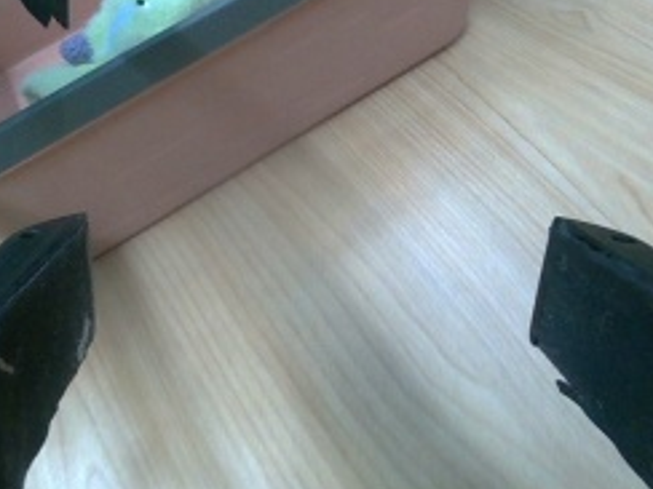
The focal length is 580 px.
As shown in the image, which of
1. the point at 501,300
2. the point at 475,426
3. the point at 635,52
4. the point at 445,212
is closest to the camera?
the point at 475,426

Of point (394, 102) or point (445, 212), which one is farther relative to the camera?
point (394, 102)

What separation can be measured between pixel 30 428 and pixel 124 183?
0.164 meters

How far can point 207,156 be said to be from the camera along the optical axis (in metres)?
0.242

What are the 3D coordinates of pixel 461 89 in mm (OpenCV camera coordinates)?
(61, -71, 273)

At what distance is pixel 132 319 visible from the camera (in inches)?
9.15

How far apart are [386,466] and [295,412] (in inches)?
1.36

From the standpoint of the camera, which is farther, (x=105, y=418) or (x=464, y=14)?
(x=464, y=14)

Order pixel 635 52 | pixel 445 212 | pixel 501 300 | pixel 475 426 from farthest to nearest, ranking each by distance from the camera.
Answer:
pixel 635 52
pixel 445 212
pixel 501 300
pixel 475 426

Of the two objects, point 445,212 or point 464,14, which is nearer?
point 445,212

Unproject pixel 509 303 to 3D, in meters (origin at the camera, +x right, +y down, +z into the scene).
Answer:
(0.063, 0.021, 0.214)

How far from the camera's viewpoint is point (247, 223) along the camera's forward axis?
0.821 feet

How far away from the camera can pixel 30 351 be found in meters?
0.074

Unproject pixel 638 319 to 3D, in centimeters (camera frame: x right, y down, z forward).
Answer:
(4.1, 1.0, 8.3)

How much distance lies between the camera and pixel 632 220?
22.5cm

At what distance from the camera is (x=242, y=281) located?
0.769 feet

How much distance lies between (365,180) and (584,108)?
96 mm

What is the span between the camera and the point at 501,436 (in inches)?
7.52

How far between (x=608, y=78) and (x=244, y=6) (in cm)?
16.3

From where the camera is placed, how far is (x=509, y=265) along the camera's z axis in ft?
0.729

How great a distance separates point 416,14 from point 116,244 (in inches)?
6.54

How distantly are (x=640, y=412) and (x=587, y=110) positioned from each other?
0.200 m

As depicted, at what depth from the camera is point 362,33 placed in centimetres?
24.4
